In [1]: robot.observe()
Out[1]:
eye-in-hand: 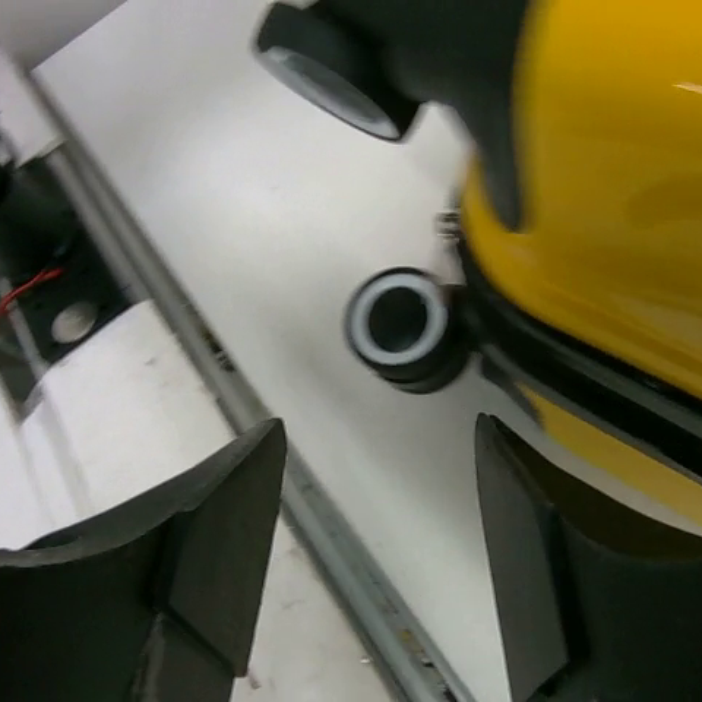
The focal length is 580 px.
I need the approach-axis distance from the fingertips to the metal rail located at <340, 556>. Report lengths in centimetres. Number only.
2.7

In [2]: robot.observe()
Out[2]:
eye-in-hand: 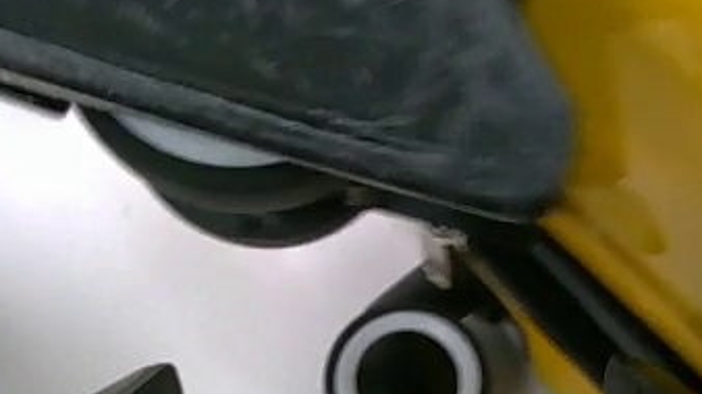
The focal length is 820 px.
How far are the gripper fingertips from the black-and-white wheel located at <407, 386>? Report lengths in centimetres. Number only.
15.4

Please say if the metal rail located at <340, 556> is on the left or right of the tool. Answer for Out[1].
left

